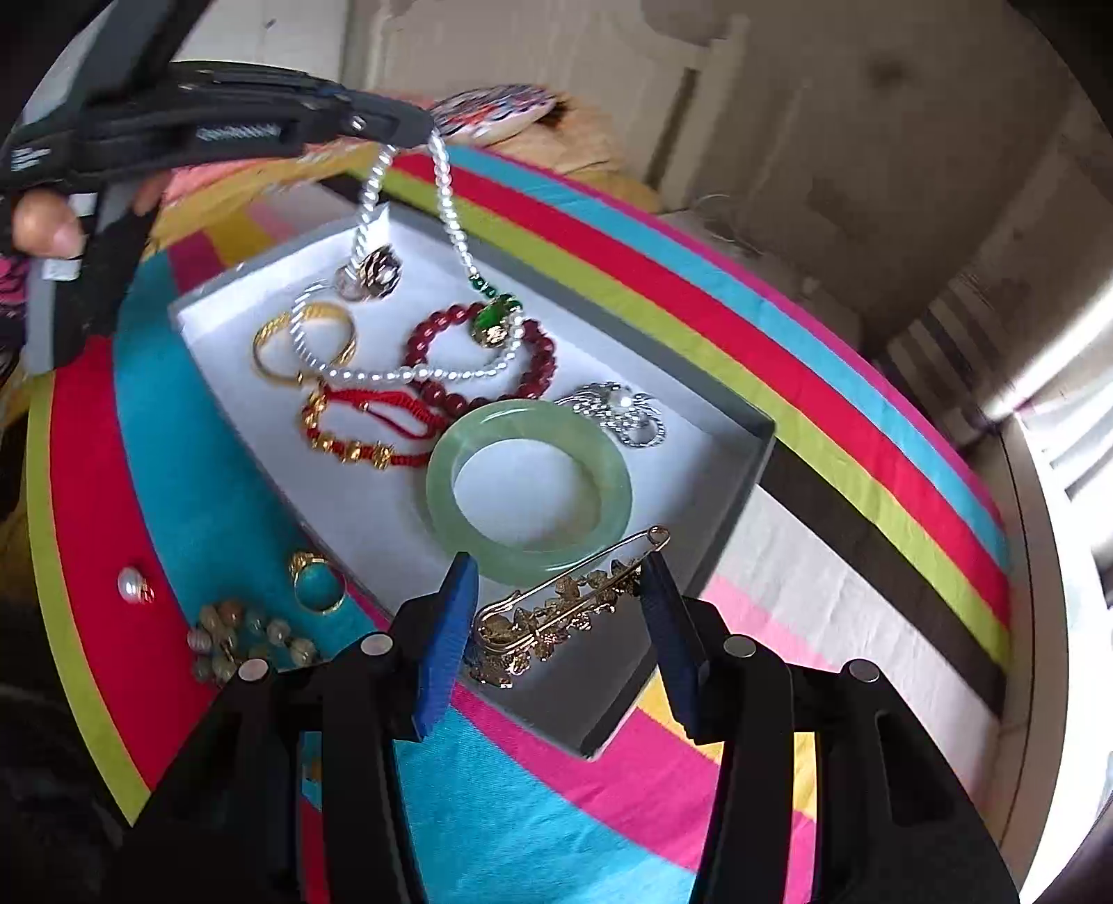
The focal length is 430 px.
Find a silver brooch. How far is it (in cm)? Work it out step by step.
Location: (627, 411)
Edge pixels: (582, 386), (665, 437)
Size in the image = sqrt((665 - 582)^2 + (437 - 386)^2) = 97 px
True size: about 4.7 cm
Depth = focal length * true size / size in the image = 430 * 4.7 / 97 = 20.8 cm
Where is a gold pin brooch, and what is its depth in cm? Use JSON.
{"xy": [557, 599], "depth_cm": 12.0}
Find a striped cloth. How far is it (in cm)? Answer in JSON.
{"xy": [696, 293], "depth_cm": 31.9}
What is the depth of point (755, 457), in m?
0.187
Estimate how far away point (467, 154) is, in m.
0.438
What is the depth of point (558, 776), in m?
0.117
